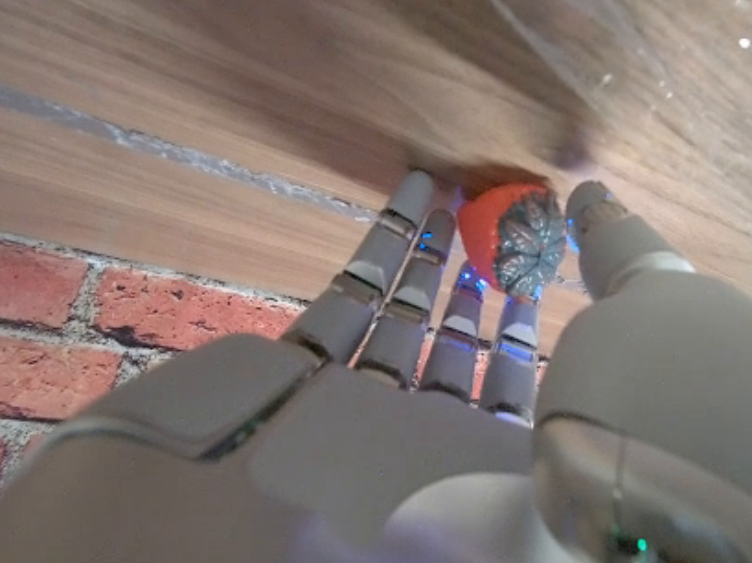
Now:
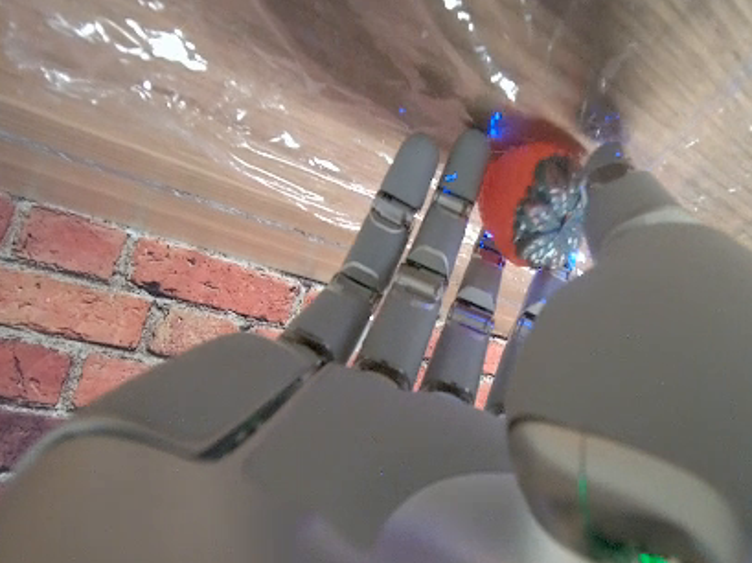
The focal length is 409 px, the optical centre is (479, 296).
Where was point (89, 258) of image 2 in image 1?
[34, 300]
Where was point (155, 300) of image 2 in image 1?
[128, 352]
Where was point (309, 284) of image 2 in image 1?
hidden
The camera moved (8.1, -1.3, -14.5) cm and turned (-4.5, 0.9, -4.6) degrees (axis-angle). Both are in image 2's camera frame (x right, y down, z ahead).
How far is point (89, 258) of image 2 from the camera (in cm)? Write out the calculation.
Match in image 1: (34, 300)
Lens distortion: small
With the camera's turn undone = (34, 300) rotated by (4.5, -0.9, 4.6) degrees = (20, 231)
Parallax in x = 20 - 89 = -69 px
Pixels from centre = 20 - 479 = -459 px
Depth = (focal length × move right - pixels from centre × move ahead) / parallax = (409 × 8.1 - (-459) × (-14.5)) / (-69) = (3312.9 - 6655.5) / (-69) = -3342.6 / (-69) = 48.4 cm
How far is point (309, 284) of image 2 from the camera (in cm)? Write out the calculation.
Match in image 1: hidden, so can't triangulate
Depth by eye ≈ 60.7 cm
